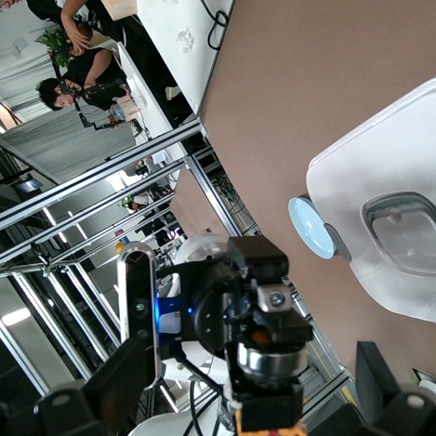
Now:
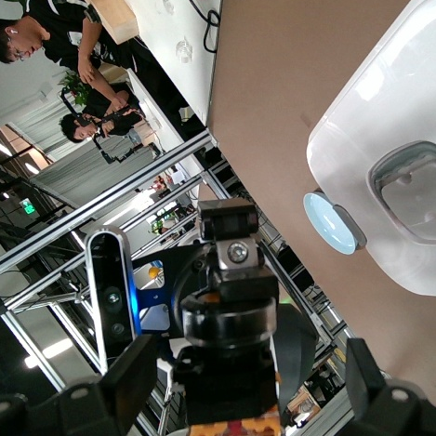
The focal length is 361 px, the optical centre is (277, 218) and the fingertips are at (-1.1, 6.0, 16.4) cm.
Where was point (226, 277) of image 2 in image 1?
[267, 318]
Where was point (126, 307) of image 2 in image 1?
[151, 316]
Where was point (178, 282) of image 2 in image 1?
[200, 298]
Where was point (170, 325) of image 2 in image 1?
[182, 329]
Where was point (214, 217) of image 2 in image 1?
[255, 264]
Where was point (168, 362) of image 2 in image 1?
[183, 364]
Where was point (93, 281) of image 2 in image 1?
[124, 293]
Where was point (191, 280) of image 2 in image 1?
[213, 298]
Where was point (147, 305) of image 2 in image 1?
[164, 312]
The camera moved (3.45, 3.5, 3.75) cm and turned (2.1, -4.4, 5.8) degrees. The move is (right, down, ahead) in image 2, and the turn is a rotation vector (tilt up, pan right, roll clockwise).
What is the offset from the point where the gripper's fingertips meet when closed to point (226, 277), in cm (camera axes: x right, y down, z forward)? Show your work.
Match in image 1: (267, 318)
Lens distortion: small
Corrected for the turn = (267, 318) rotated by (-2.1, 4.4, -5.8) degrees = (306, 332)
Parallax in x = 306 - 226 = 80 px
Pixels from centre = 306 - 277 = 29 px
Depth = (focal length * move right - pixels from centre * move ahead) / parallax = (361 * 3.45 - 29 * 3.75) / 80 = (1245.45 - 108.75) / 80 = 1136.7 / 80 = 14.2 cm
Right of the camera = (x - centre x) * depth / focal length = (226 - 277) * 14.2 / 361 = -2.0 cm
Down from the camera = (y - centre y) * depth / focal length = (277 - 218) * 14.2 / 361 = 2.3 cm
Offset = (right, down, depth) - fingertips = (-2.0, 2.3, 14.2) - (-1.1, 6.0, 16.4) = (-0.9, -3.7, -2.2) cm
Between the fingers? no
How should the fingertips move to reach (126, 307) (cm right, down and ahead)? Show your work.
Match in image 1: (151, 316)
Lens distortion: small
Corrected for the turn = (151, 316) rotated by (-2.1, 4.4, -5.8) degrees = (191, 339)
Parallax in x = 191 - 126 = 65 px
Pixels from centre = 191 - 277 = -86 px
Depth = (focal length * move right - pixels from centre * move ahead) / parallax = (361 * 3.45 - (-86) * 3.75) / 65 = (1245.45 - (-322.5)) / 65 = 1567.95 / 65 = 24.1 cm
Right of the camera = (x - centre x) * depth / focal length = (126 - 277) * 24.1 / 361 = -10.1 cm
Down from the camera = (y - centre y) * depth / focal length = (307 - 218) * 24.1 / 361 = 5.9 cm
Offset = (right, down, depth) - fingertips = (-10.1, 5.9, 24.1) - (-1.1, 6.0, 16.4) = (-9.0, -0.1, 7.7) cm
Between the fingers? no
